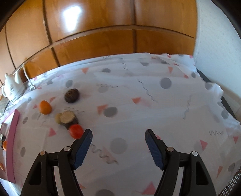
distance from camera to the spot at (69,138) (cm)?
16.1 cm
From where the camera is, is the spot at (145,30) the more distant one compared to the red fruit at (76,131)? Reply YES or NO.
YES
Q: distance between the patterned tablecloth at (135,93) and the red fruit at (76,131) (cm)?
16.5 cm
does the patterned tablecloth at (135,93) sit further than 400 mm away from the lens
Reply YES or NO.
NO
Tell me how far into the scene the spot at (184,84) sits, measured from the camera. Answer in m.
0.187 m
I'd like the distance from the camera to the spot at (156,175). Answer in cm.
10.5 cm
